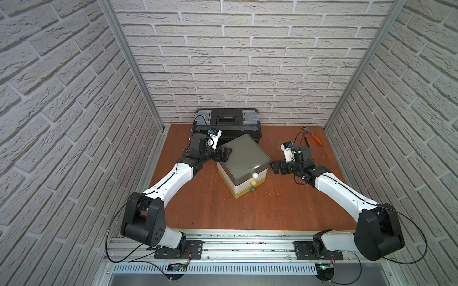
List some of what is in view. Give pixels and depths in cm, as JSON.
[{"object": "orange handled pliers", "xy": [305, 134], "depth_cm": 119.7}]
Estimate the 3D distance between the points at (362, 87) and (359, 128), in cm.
22.1
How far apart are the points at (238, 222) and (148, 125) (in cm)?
80.0
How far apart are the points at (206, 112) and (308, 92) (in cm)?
63.6
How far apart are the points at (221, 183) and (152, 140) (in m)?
0.57
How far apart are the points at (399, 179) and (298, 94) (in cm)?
64.0
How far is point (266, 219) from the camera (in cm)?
84.7
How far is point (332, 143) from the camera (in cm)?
121.0
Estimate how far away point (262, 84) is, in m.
1.01
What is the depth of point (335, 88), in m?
1.03
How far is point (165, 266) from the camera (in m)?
0.72
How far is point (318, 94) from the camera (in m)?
1.06
